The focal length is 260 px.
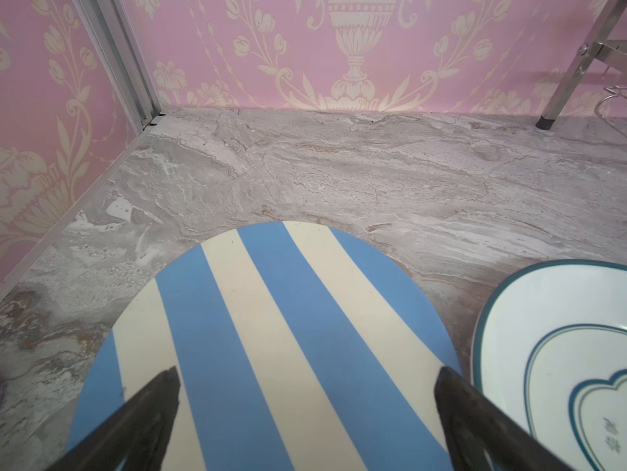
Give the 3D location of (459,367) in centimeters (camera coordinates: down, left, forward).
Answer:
(6.9, -8.1, 15.0)

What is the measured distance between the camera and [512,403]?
0.460ft

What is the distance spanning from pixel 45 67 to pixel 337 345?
15.57 inches

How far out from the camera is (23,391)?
14.5cm

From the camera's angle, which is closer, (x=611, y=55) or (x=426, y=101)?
(x=611, y=55)

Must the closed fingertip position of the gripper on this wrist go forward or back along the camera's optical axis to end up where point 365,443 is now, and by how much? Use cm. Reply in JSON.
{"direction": "forward", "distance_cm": 3.8}

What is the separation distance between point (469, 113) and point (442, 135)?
0.08 m

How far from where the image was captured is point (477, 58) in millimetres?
358

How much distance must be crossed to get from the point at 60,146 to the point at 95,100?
0.08 m

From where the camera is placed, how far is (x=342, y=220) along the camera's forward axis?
9.29 inches

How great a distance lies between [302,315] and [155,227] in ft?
0.49

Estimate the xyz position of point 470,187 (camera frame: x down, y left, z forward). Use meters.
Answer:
(-0.045, -0.157, 0.267)

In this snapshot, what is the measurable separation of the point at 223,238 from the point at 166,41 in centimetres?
32.7

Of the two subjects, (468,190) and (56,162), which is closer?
(468,190)

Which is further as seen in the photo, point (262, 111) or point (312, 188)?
point (262, 111)

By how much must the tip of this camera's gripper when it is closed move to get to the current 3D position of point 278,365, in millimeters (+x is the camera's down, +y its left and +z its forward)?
(21, 17, 60)

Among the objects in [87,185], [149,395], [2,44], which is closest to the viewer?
[149,395]

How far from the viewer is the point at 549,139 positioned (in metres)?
0.33

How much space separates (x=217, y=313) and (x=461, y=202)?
231mm

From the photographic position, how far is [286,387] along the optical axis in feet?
0.48

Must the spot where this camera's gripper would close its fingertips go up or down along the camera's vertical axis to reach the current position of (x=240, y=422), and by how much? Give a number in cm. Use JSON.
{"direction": "down", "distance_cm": 4.0}

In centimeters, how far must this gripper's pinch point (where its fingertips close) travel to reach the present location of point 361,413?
6.6

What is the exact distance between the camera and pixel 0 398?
143 millimetres

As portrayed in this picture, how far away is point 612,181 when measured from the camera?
276 mm

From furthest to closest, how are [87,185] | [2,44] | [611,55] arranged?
[87,185] → [611,55] → [2,44]

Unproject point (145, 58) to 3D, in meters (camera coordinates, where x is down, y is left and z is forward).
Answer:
(-0.241, 0.245, 0.374)

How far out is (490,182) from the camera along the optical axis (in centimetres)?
27.3
